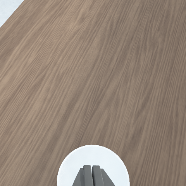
the spot at (52, 8) z-depth	63.8 centimetres
camera range to the spot at (88, 43)	57.1 centimetres
depth of the bowl located at (93, 159)	40.2 centimetres
farther from lens, the spot at (20, 51) or the spot at (173, 14)	the spot at (173, 14)
distance between the bowl located at (93, 159) and the spot at (34, 135)	12.4 centimetres
distance camera to the spot at (122, 86)	50.4 centimetres
